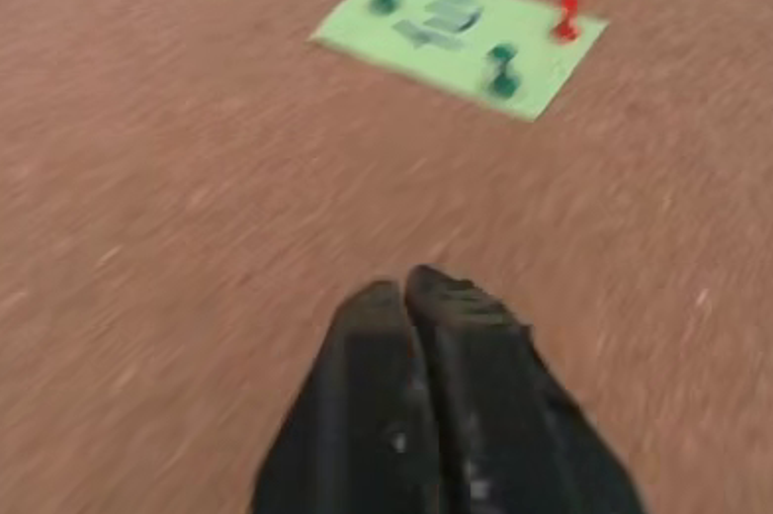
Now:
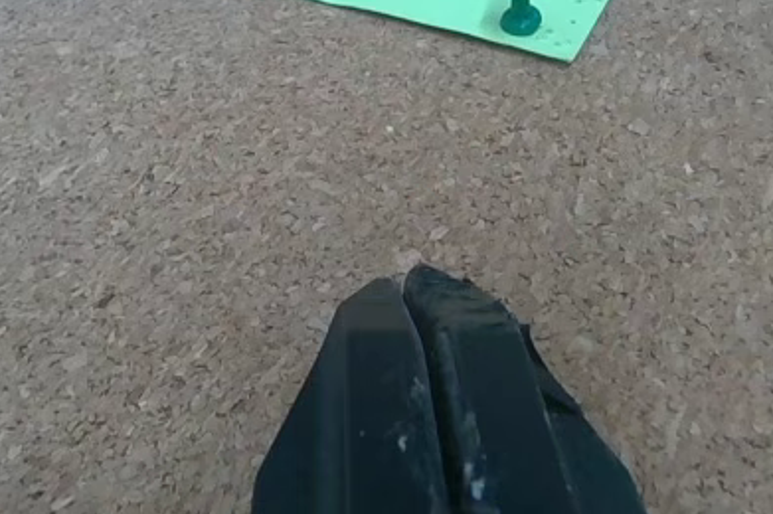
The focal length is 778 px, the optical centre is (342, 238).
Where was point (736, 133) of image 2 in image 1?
[645, 164]
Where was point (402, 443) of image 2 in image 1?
on the gripper
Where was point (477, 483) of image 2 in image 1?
on the gripper
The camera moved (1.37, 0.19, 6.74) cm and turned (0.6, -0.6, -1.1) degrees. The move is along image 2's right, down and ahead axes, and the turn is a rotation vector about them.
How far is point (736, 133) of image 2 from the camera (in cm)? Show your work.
In image 1: (645, 164)
Lens distortion: small
With the camera's turn undone = (645, 164) rotated by (-0.6, 0.6, 1.1) degrees = (655, 178)
Shift in x = 655 - 736 = -81 px
Pixels from centre = 655 - 342 = 313 px
Depth = (focal length · move right - pixels from centre · move ahead) / shift = (778 · 1.37 - 313 · 6.74) / (-81) = (1065.86 - 2109.62) / (-81) = -1043.76 / (-81) = 12.9 cm
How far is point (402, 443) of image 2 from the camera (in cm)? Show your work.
In image 1: it moves with the camera, so can't triangulate
Depth ≈ 6.5 cm
